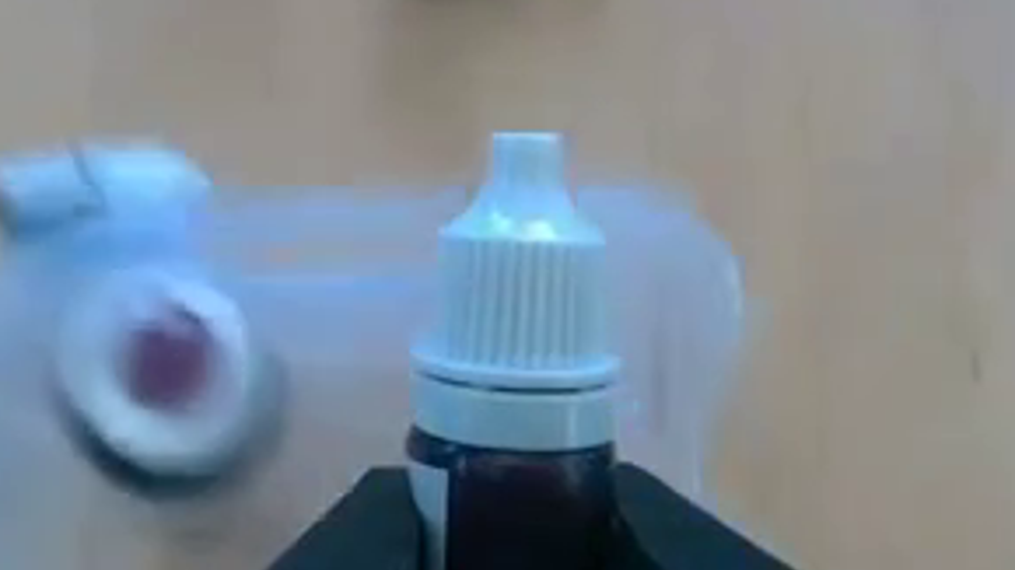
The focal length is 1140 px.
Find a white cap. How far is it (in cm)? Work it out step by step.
Pixel: (512, 351)
Opposite edges: (439, 291), (603, 291)
Span in pixels = 603 − 439 = 164 px
True span ≈ 1.4 cm
Distance = focal length × true span ÷ span in pixels = 1140 × 1.4 ÷ 164 = 9.7 cm
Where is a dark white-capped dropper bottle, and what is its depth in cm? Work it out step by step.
Pixel: (512, 452)
Opposite edges: (415, 424), (614, 428)
Span in pixels = √((614 − 415)² + (428 − 424)²) = 199 px
True span ≈ 1.7 cm
Distance = focal length × true span ÷ span in pixels = 1140 × 1.7 ÷ 199 = 9.7 cm
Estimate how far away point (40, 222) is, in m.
0.259
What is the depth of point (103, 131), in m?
0.279
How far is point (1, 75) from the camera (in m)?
0.278
